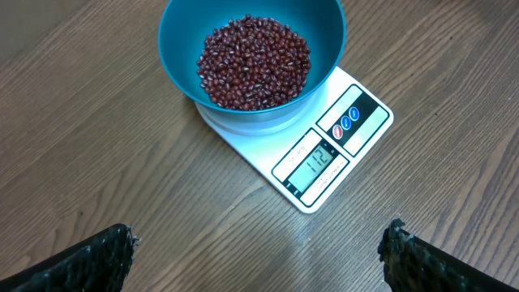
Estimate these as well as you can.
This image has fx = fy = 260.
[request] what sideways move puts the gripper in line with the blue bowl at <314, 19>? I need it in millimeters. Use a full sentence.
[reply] Compared with the fingertips, the blue bowl at <314, 19> sits off to the side by 56 mm to the right.
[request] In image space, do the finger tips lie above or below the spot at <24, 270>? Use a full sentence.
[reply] In the picture, the finger tips are above the spot at <24, 270>.
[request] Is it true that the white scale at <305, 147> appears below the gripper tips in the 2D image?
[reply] No.
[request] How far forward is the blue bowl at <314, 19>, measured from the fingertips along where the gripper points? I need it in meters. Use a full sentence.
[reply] The remaining forward travel before the fingers are even with the blue bowl at <314, 19> is 0.233 m.
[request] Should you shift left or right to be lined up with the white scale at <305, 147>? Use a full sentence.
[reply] To grasp the white scale at <305, 147>, the jaws have to slide right.
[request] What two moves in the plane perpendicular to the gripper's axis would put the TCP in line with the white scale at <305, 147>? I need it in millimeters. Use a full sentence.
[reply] Move the gripper 47 mm to the right and 52 mm down.
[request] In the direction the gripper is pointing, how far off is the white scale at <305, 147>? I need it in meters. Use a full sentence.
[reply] Ignoring sideways offset, the white scale at <305, 147> is ahead of the fingertips along the gripper's axis by 0.182 m.
